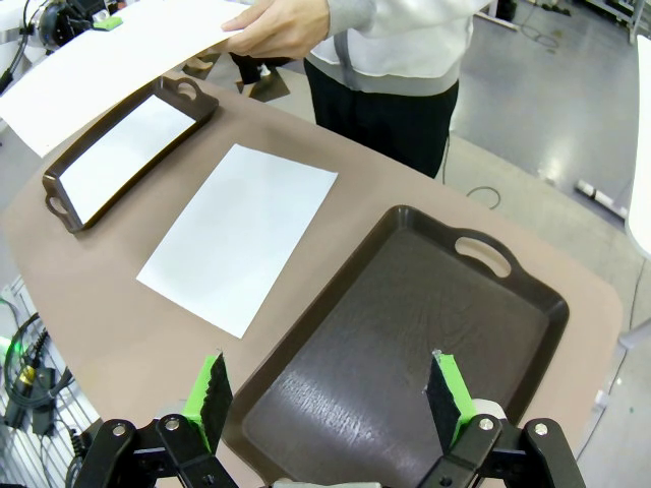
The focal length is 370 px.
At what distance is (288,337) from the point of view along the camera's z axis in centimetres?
43.3

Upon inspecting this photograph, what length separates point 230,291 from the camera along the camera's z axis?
0.471 m

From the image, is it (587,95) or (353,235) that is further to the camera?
(587,95)

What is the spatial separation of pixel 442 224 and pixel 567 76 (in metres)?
2.215

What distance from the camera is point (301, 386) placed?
438 mm

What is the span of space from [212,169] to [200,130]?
10.4cm

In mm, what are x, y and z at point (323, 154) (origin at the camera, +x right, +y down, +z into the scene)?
(7, -159, 567)

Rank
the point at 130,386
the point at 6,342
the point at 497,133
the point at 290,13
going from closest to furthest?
1. the point at 290,13
2. the point at 130,386
3. the point at 6,342
4. the point at 497,133

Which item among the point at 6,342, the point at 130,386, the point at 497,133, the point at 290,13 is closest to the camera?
the point at 290,13

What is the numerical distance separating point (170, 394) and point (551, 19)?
133.87 inches

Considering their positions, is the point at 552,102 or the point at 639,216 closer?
the point at 639,216

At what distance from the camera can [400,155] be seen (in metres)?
0.685

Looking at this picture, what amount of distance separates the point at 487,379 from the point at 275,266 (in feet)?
0.982

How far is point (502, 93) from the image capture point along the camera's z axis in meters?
1.805

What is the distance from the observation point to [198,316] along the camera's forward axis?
18.19 inches

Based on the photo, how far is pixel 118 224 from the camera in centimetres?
55.9

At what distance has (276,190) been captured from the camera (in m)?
0.535

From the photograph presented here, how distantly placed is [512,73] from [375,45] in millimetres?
1939

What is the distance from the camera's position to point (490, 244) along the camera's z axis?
0.447 metres

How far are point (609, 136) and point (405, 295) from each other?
6.477 feet

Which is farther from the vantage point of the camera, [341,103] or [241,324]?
[341,103]

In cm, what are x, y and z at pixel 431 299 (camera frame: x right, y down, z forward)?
(14.0, 5.5, 44.6)

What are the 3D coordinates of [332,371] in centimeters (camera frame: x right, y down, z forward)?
(1.5, 14.2, 43.7)
